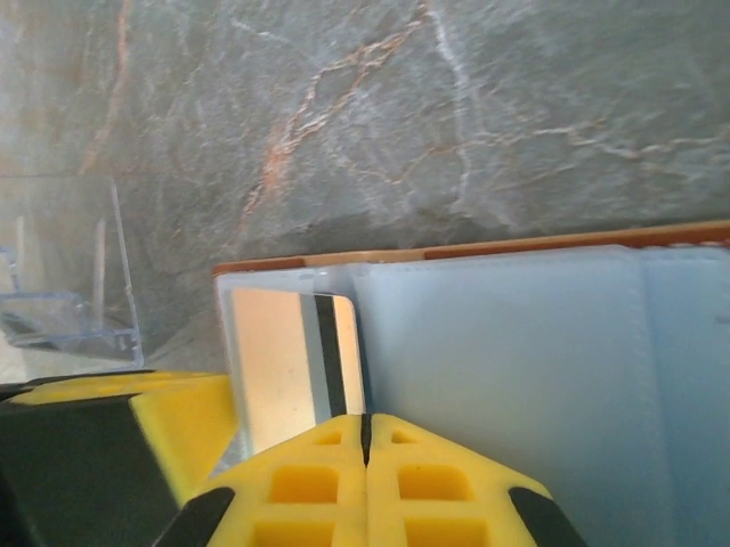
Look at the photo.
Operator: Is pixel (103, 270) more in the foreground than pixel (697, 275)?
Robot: no
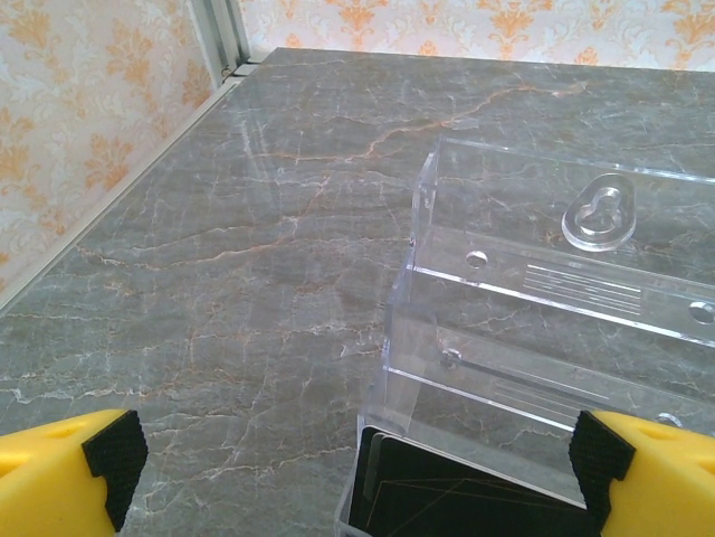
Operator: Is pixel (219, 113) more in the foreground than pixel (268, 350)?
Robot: no
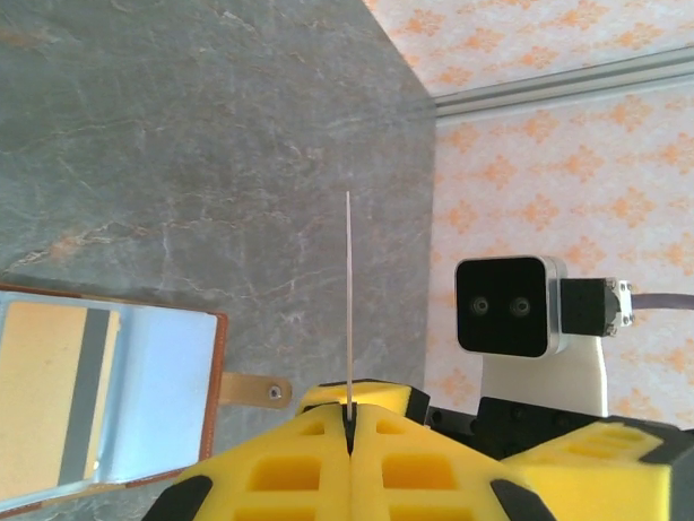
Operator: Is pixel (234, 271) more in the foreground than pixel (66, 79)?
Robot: no
